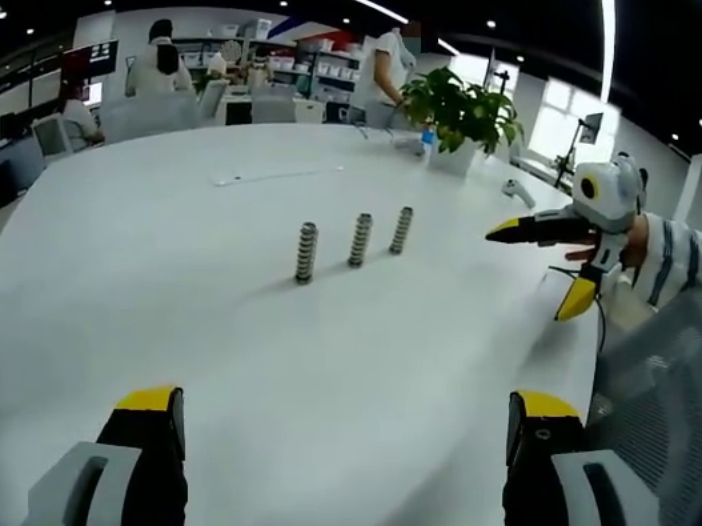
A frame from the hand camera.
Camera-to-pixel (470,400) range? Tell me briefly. Approximately 18.2 centimetres.
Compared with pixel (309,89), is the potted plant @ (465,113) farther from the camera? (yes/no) No
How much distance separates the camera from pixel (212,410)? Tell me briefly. About 14.2 centimetres.
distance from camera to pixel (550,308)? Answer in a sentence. The camera is 30.4 centimetres from pixel (550,308).
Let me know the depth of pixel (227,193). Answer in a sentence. It's about 39.5 centimetres away.
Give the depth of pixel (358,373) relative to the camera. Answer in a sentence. I'd say 19.0 centimetres.
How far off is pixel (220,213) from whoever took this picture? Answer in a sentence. It's roughly 34.2 centimetres from the lens.
